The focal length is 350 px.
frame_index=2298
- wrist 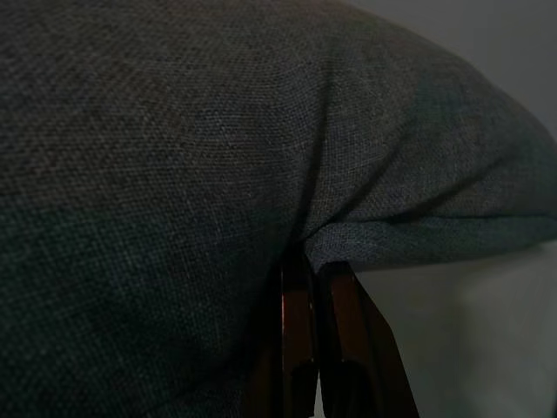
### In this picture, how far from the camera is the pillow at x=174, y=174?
61 mm

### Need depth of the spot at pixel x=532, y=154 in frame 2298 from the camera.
125 mm

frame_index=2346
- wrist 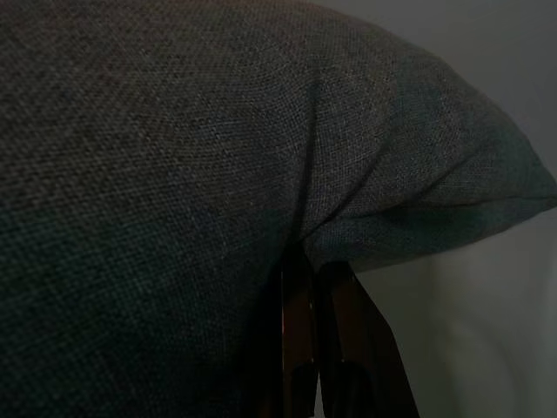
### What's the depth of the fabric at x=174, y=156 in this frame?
59 mm

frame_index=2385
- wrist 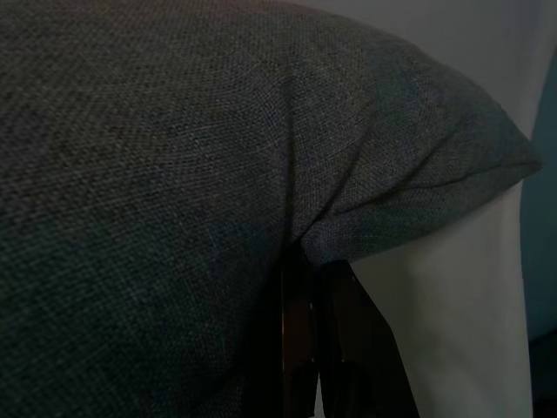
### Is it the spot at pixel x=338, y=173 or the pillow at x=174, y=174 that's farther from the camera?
the spot at pixel x=338, y=173

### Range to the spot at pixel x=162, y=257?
60 mm

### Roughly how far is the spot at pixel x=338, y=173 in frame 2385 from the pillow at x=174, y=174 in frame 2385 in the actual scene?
45 mm

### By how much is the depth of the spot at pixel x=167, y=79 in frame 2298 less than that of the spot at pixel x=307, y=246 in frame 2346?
25 mm

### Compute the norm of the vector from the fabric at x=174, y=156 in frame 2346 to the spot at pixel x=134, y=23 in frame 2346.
27 mm

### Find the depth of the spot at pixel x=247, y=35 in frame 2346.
73 mm

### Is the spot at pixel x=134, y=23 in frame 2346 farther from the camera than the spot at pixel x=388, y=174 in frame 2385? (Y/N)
N

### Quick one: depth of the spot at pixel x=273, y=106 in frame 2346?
72 mm

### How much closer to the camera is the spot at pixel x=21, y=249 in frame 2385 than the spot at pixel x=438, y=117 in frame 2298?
52 mm

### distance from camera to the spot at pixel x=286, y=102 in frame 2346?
74 mm

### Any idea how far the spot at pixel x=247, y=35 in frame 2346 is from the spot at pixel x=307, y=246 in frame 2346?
50 mm

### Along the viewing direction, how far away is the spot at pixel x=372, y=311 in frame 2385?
74 mm

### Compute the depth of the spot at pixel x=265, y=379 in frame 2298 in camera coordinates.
62 mm

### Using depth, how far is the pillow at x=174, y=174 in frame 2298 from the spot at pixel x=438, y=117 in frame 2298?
82 mm

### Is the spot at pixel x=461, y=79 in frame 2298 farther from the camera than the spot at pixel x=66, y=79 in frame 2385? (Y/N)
Y

